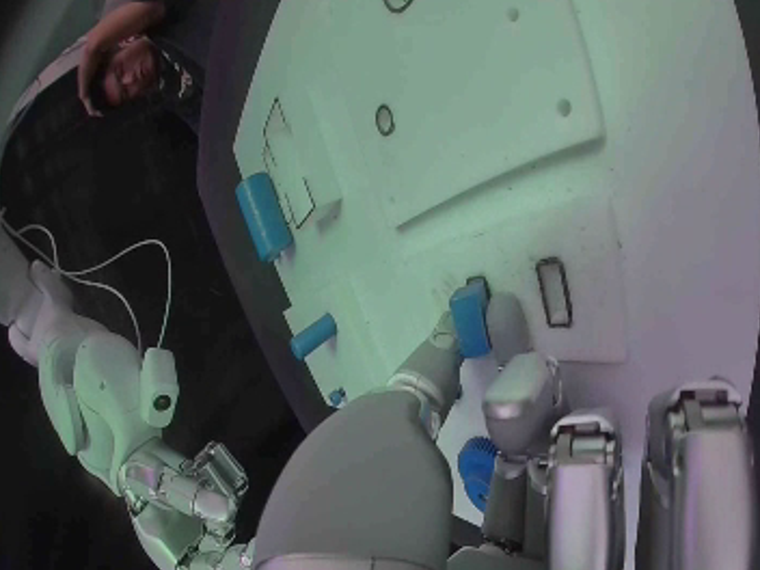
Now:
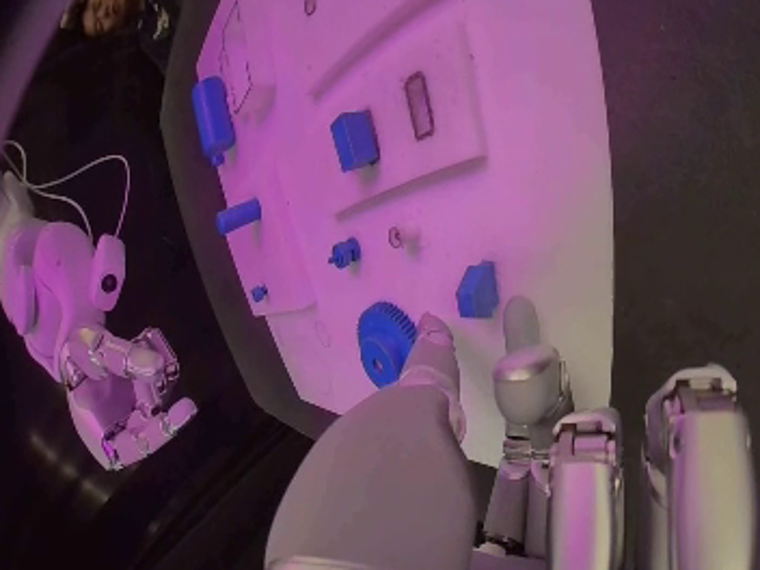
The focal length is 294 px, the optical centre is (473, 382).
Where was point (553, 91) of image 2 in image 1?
[707, 309]
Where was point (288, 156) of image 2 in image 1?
[366, 278]
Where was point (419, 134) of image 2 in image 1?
[553, 322]
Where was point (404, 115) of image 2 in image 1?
[534, 297]
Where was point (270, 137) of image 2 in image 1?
[340, 250]
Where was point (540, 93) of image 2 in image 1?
[694, 308]
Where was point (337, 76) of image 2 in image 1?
[432, 215]
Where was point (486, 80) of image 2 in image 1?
[635, 278]
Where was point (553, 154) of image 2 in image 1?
[696, 367]
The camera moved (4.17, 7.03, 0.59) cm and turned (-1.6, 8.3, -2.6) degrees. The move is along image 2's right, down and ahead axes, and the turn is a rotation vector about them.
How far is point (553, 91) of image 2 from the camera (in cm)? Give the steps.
Match in image 1: (707, 309)
Lens distortion: too large to triangulate
Depth by eye ≈ 9.0 cm
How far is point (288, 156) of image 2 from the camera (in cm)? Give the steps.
Match in image 1: (366, 278)
Lens distortion: too large to triangulate
Depth by eye ≈ 17.0 cm
